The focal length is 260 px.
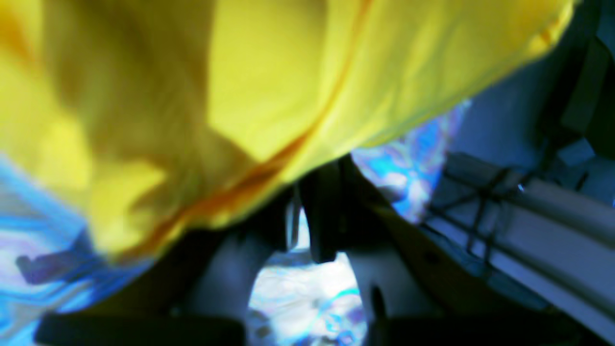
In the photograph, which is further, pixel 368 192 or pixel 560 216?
pixel 560 216

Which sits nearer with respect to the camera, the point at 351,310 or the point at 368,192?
the point at 368,192

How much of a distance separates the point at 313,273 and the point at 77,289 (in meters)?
0.096

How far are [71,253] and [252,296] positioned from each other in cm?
7.4

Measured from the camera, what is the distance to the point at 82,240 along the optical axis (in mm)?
85

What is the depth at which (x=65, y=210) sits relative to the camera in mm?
79

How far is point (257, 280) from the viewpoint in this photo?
125 millimetres

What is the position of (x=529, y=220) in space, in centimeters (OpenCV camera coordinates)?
(13.0, 2.7, 15.5)

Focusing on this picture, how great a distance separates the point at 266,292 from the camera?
13.0 centimetres

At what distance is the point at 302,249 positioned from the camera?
0.420 ft

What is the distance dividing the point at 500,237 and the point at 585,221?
42 mm

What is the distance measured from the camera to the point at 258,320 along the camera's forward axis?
136 mm

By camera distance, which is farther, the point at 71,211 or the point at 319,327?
the point at 319,327

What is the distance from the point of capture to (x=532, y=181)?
0.166 meters

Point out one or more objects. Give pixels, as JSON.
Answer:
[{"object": "T-shirt", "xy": [269, 81]}]

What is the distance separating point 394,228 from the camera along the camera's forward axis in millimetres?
71

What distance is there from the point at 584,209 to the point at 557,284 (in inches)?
1.74

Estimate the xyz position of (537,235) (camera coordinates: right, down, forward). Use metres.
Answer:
(0.131, 0.035, 0.151)
